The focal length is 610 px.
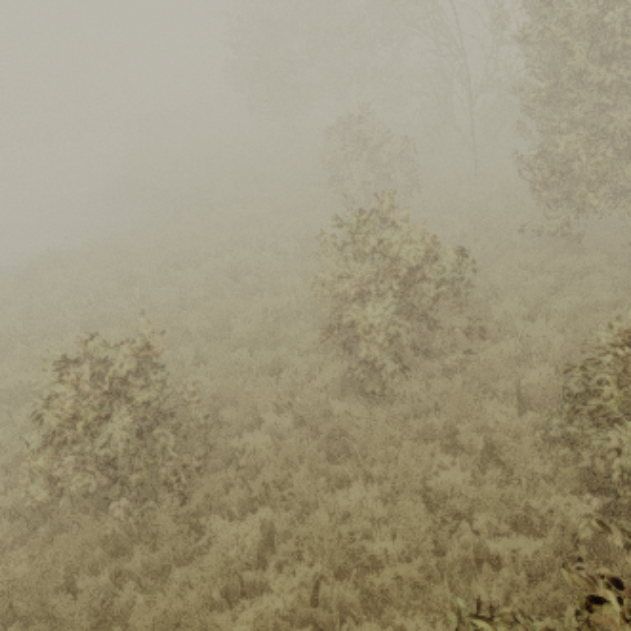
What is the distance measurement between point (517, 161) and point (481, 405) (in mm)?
8356

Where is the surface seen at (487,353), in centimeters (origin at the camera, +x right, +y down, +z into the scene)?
(263, 58, 912)

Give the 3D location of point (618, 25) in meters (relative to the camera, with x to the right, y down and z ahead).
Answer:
(4.52, -4.30, 8.83)

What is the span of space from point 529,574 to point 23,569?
15.9 feet

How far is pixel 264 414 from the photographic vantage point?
26.9 feet

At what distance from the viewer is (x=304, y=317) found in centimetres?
1162

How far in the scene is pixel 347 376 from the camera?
869cm

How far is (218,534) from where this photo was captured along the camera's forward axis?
20.8 ft

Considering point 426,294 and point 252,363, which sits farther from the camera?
point 252,363

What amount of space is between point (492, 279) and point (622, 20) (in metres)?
4.80

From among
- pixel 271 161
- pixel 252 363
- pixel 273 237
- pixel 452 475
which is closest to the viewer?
pixel 452 475

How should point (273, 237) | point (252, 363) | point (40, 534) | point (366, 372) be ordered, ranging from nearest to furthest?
point (40, 534)
point (366, 372)
point (252, 363)
point (273, 237)

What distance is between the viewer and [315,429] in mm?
8403

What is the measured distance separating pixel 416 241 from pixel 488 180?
10514mm

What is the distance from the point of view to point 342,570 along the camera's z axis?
6.16 m

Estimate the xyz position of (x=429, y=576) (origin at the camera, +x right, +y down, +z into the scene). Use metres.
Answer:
(1.13, 2.56, 5.88)

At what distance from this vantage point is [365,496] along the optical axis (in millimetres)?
6710

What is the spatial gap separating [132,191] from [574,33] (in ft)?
73.3

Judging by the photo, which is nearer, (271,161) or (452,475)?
(452,475)

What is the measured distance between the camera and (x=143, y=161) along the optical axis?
3452 centimetres

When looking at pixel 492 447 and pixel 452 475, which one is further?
pixel 492 447
